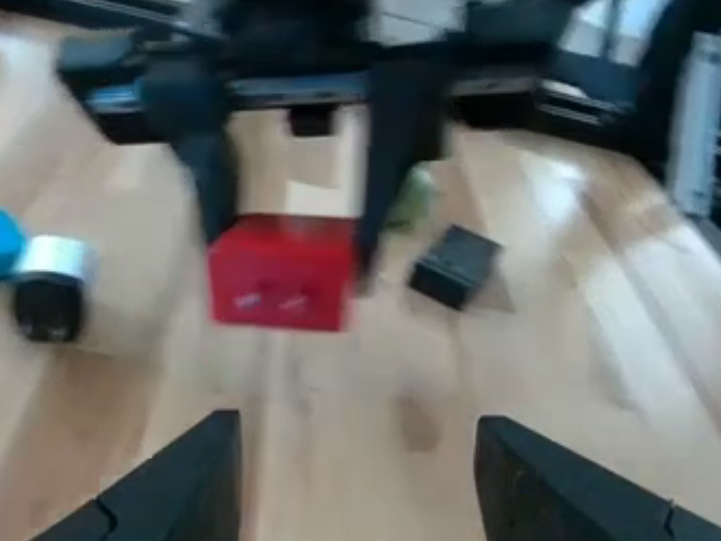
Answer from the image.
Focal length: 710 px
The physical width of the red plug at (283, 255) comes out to 1.7 in.
